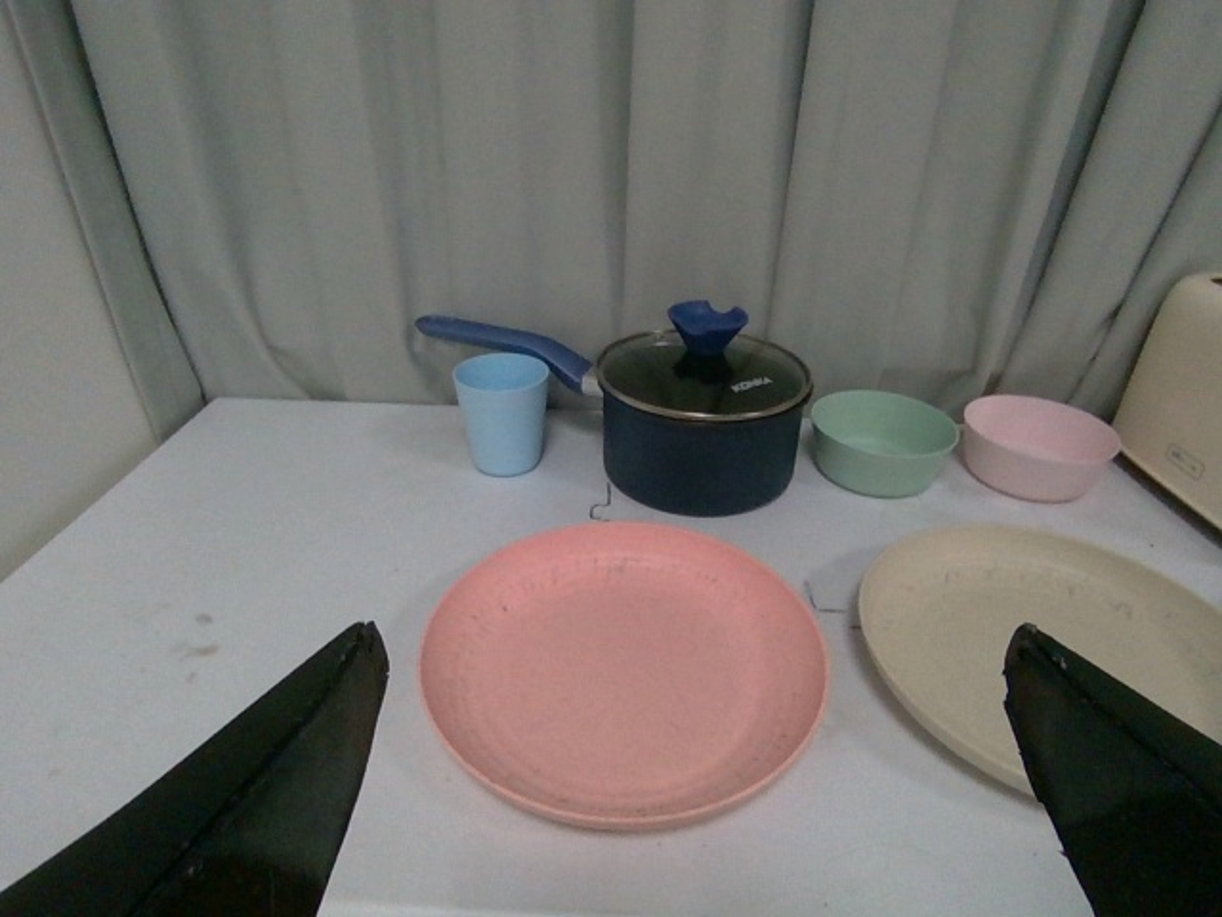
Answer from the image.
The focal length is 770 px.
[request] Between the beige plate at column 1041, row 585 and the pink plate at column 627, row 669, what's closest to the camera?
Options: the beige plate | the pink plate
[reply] the pink plate
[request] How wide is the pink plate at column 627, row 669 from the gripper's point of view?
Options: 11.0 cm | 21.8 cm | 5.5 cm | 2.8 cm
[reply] 21.8 cm
